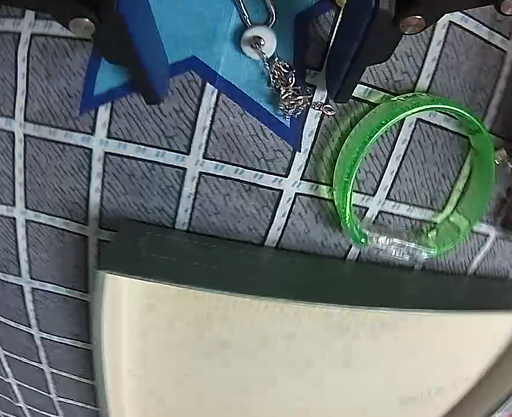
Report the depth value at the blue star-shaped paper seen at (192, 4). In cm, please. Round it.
11

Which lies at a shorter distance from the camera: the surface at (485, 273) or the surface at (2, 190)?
surface at (2, 190)

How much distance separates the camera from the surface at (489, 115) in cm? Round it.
13

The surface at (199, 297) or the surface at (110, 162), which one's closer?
surface at (110, 162)

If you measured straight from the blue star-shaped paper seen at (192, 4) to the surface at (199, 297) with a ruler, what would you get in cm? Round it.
13

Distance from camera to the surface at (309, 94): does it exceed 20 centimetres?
no

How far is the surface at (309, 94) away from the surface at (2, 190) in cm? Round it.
14

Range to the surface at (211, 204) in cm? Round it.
15

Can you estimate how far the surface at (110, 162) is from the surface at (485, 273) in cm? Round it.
20

